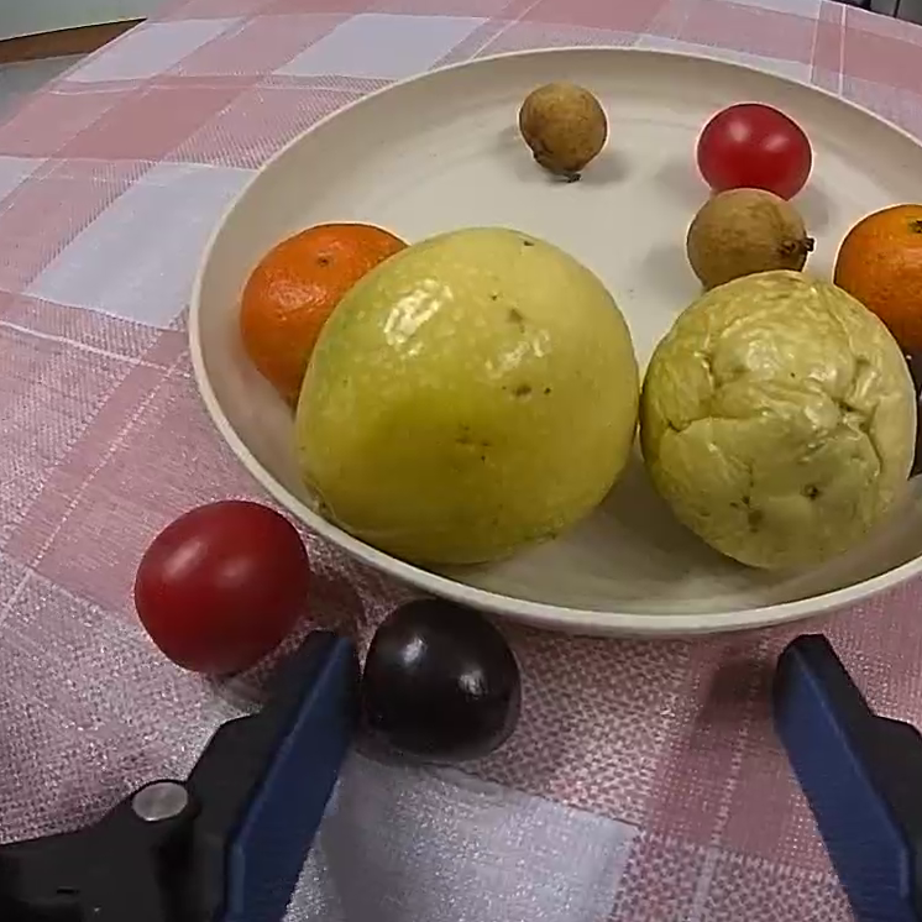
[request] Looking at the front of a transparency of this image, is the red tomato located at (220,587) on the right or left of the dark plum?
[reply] Left
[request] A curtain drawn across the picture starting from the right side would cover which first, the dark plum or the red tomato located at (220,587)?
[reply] The dark plum
